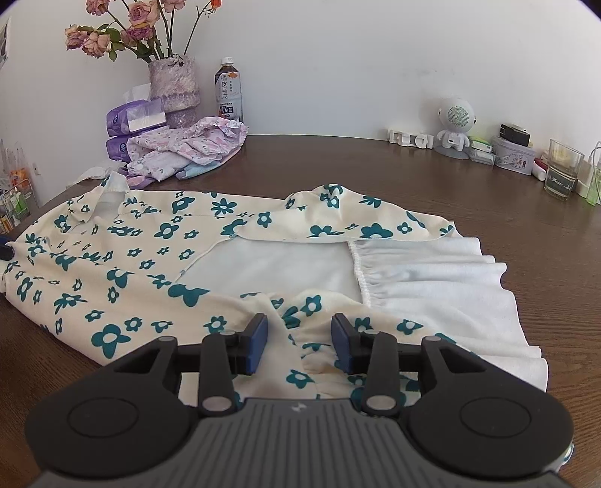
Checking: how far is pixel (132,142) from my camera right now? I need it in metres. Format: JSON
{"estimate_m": 0.471}
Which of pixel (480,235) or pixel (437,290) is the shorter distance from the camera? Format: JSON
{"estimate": "pixel (437,290)"}
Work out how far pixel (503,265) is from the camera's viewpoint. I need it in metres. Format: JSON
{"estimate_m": 0.196}
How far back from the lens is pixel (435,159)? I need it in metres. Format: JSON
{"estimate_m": 0.487}
